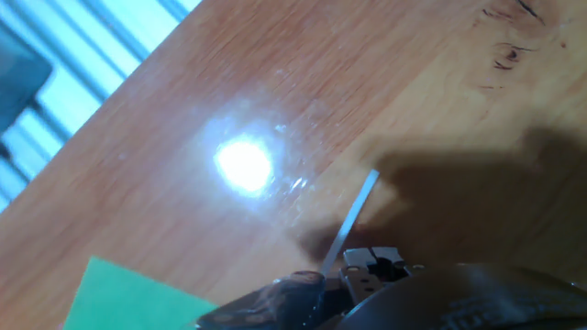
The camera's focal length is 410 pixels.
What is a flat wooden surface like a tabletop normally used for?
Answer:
Working or putting things on
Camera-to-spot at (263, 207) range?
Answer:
332 millimetres
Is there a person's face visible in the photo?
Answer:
No, there is no face in view.
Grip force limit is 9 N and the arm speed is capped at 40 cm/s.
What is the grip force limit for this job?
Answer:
9 N
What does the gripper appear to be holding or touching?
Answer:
A thin, pale stick-like piece
